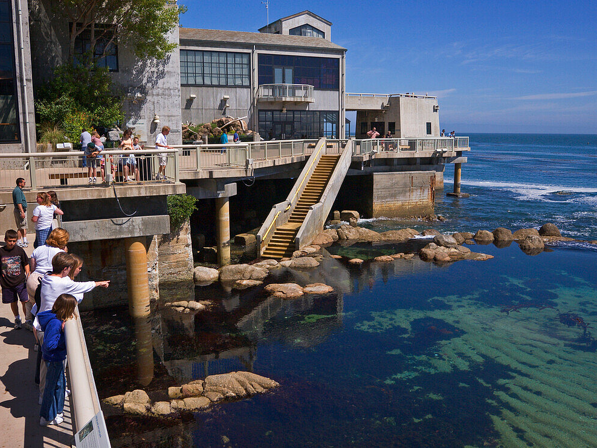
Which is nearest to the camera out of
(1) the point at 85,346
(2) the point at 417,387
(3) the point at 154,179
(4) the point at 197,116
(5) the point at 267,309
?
(1) the point at 85,346

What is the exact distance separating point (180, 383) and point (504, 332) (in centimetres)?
957

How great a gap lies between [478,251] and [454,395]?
15.7 metres

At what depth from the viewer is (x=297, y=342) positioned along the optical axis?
1501cm

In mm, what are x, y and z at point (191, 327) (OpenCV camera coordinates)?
(-3273, 3153, 16069)

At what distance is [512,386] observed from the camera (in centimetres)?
1260

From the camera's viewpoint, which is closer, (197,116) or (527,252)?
(527,252)

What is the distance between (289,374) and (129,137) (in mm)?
8709

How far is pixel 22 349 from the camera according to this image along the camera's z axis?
7.47m

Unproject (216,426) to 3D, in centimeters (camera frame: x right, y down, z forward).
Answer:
(-165, 406, 1056)

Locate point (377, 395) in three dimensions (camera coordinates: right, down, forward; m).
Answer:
(1.79, 3.88, 12.00)

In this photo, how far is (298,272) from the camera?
22002 mm

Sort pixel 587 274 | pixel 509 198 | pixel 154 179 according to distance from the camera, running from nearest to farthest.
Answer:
pixel 154 179 < pixel 587 274 < pixel 509 198

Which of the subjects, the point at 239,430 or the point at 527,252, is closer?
the point at 239,430

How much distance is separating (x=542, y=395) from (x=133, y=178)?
11.7m

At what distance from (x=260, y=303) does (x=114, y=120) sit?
14137mm

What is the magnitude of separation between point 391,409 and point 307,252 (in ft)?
43.9

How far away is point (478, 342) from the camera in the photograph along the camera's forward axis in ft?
49.7

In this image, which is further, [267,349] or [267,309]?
[267,309]

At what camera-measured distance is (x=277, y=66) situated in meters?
37.5

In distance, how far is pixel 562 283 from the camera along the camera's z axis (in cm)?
2110

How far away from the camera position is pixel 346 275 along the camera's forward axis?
21.9m

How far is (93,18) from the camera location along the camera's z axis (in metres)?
25.7
